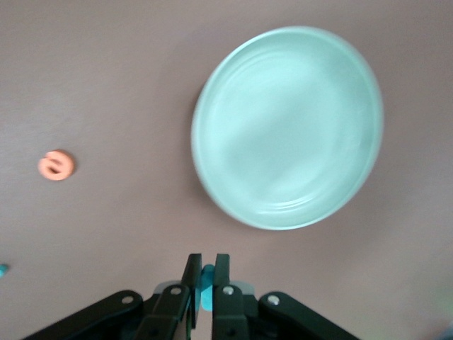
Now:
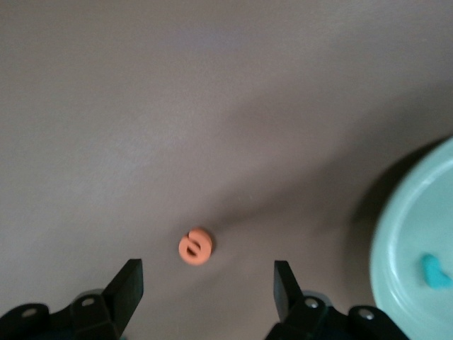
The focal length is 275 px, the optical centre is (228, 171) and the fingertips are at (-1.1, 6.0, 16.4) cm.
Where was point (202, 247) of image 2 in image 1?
[63, 167]
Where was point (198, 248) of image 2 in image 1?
[59, 167]
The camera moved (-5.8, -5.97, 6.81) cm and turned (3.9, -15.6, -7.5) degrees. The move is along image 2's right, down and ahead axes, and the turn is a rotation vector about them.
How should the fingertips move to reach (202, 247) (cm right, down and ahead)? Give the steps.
In image 1: (63, 167)
Lens distortion: small
Corrected for the turn = (63, 167) rotated by (-3.9, 15.6, 7.5) degrees = (153, 171)
Shift in y = 171 - 247 = -76 px
Pixels from centre = 171 - 171 = 0 px
Depth = (focal length · move down - pixels from centre · move ahead) / shift = (275 · (-5.97) - 0 · 6.81) / (-76) = (-1641.75 - 0) / (-76) = -1641.75 / (-76) = 21.6 cm
Right of the camera = (x - centre x) · depth / focal length = (202 - 228) · 21.6 / 275 = -2.0 cm
Down from the camera = (y - centre y) · depth / focal length = (247 - 171) · 21.6 / 275 = 6.0 cm
From the fingertips = (right, down, depth) - fingertips = (-2.0, 6.0, 21.6) - (-1.1, 6.0, 16.4) = (-0.9, 0.0, 5.2) cm
Would closing now pinch that exact spot? no
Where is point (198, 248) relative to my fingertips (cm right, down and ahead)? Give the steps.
In image 1: (59, 167)
Lens distortion: small
Corrected for the turn = (59, 167) rotated by (-3.9, 15.6, 7.5) degrees = (150, 170)
Shift in y = 170 - 248 = -78 px
Pixels from centre = 170 - 171 = -1 px
Depth = (focal length · move down - pixels from centre · move ahead) / shift = (275 · (-5.97) - (-1) · 6.81) / (-78) = (-1641.75 - (-6.81)) / (-78) = -1634.94 / (-78) = 21.0 cm
Right of the camera = (x - centre x) · depth / focal length = (198 - 228) · 21.0 / 275 = -2.3 cm
Down from the camera = (y - centre y) · depth / focal length = (248 - 171) · 21.0 / 275 = 5.9 cm
From the fingertips = (right, down, depth) - fingertips = (-2.3, 5.9, 21.0) - (-1.1, 6.0, 16.4) = (-1.2, -0.1, 4.6) cm
Would closing now pinch that exact spot? no
